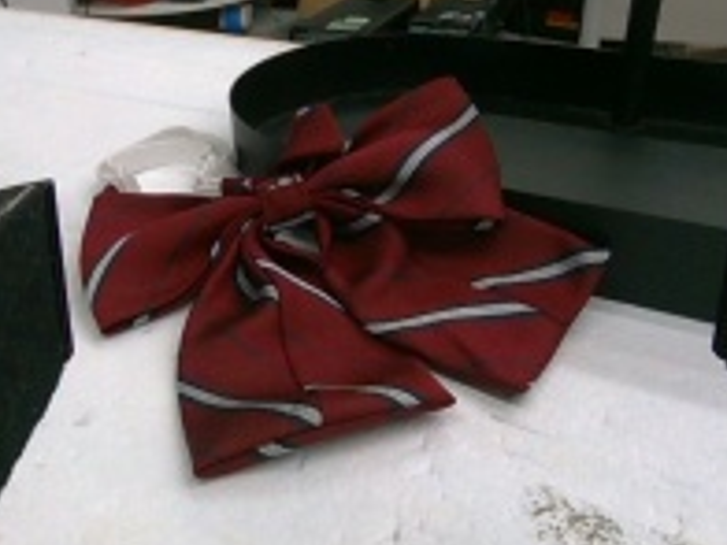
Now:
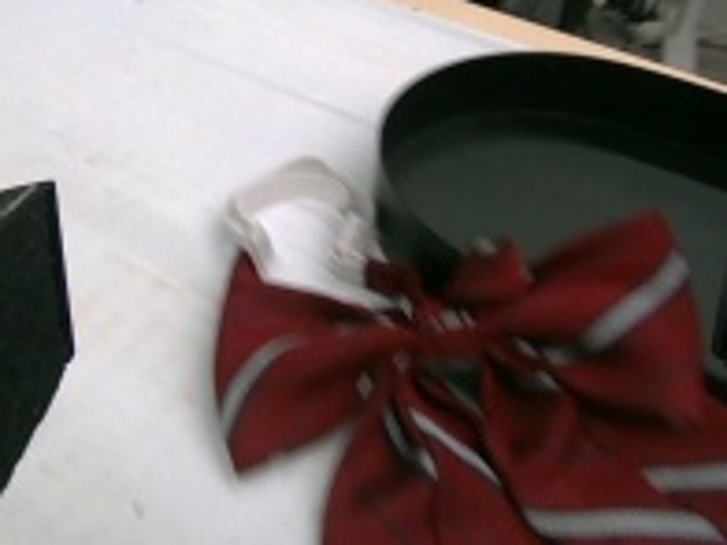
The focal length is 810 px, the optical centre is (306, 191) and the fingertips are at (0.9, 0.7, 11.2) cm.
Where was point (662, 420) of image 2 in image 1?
[476, 234]
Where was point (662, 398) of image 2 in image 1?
[467, 209]
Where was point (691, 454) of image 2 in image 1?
[509, 265]
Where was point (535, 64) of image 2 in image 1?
[375, 46]
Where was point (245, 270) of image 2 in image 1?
[108, 193]
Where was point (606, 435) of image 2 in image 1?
[433, 262]
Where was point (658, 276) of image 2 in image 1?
[456, 121]
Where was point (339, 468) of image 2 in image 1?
[194, 313]
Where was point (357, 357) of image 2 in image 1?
[205, 225]
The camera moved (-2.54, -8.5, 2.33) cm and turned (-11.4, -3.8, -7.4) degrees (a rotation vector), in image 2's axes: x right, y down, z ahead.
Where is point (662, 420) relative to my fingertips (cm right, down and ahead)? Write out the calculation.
Same point in image 1: (476, 234)
Lens distortion: small
Without the rotation = (476, 234) rotated by (11.4, 3.8, 7.4) degrees = (538, 97)
Disparity in y = 97 - 420 = -323 px
Pixels from centre = 97 - 191 = -94 px
Depth = (focal length × move down - pixels from centre × move ahead) / disparity = (810 × (-8.5) - (-94) × 2.33) / (-323) = (-6885 - (-219.02)) / (-323) = -6665.98 / (-323) = 20.6 cm
Right of the camera = (x - centre x) × depth / focal length = (662 - 306) × 20.6 / 810 = 9.1 cm
Down from the camera = (y - centre y) × depth / focal length = (420 - 191) × 20.6 / 810 = 5.8 cm
Offset = (right, down, depth) - fingertips = (9.1, 5.8, 20.6) - (0.9, 0.7, 11.2) = (8.2, 5.1, 9.4) cm
Between the fingers? no
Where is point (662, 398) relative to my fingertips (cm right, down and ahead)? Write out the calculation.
Same point in image 1: (467, 209)
Lens distortion: small
Without the rotation = (467, 209) rotated by (11.4, 3.8, 7.4) degrees = (533, 71)
Disparity in y = 71 - 398 = -327 px
Pixels from centre = 71 - 191 = -120 px
Depth = (focal length × move down - pixels from centre × move ahead) / disparity = (810 × (-8.5) - (-120) × 2.33) / (-327) = (-6885 - (-279.6)) / (-327) = -6605.4 / (-327) = 20.2 cm
Right of the camera = (x - centre x) × depth / focal length = (662 - 306) × 20.2 / 810 = 8.9 cm
Down from the camera = (y - centre y) × depth / focal length = (398 - 191) × 20.2 / 810 = 5.2 cm
Offset = (right, down, depth) - fingertips = (8.9, 5.2, 20.2) - (0.9, 0.7, 11.2) = (8.0, 4.5, 9.0) cm
Between the fingers? no
